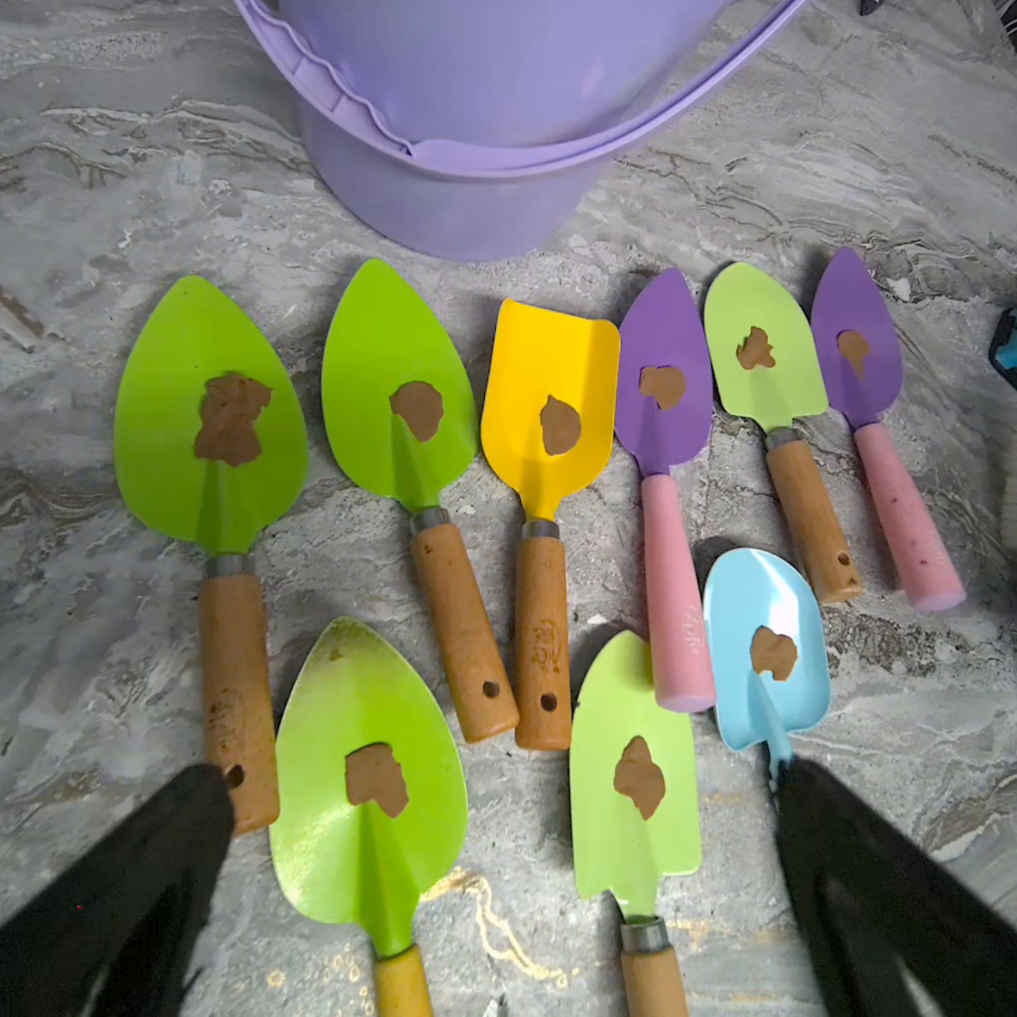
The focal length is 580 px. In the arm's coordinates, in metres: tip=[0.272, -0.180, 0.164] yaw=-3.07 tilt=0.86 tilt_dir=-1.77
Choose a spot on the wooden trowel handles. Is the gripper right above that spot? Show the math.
Wooden trowel handles: pixel (541, 647)
Going straight down, the gripper lands at: (398, 739)
Offset right in the picture ≈ 0.053 m
Offset up in the picture ≈ 0.033 m
Picture right, in the arm's axes = (cos(yaw), sin(yaw)) = (cos(-3.07), sin(-3.07)) = (-0.997, -0.072)
Picture up, in the arm's axes = (-sin(yaw), cos(yaw)) = (0.072, -0.997)
Move = offset right × picture right + offset up × picture up = 0.053 × (-0.997, -0.072) + 0.033 × (0.072, -0.997) = (-0.050, -0.037) m
Goal = tip + move = (0.272, -0.180) + (-0.050, -0.037) = (0.222, -0.217) m
Length of the move = √((-0.050)² + (-0.037)²) = 0.062 m
Lined up (within 0.02 m)? 0.062 ≥ 0.02, so no
